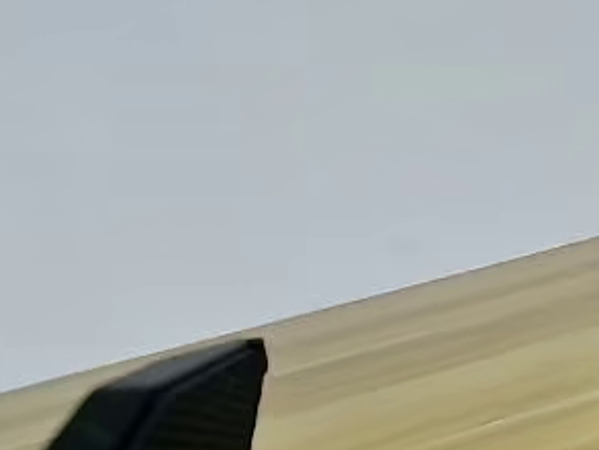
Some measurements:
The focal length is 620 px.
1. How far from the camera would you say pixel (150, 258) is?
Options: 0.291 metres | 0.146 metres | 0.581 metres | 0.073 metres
0.581 metres
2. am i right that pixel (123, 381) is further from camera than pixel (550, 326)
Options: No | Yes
No
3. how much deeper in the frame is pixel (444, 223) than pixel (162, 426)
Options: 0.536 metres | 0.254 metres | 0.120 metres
0.536 metres
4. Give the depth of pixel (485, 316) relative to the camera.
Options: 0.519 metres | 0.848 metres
0.519 metres
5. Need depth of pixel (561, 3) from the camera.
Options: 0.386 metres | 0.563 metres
0.563 metres
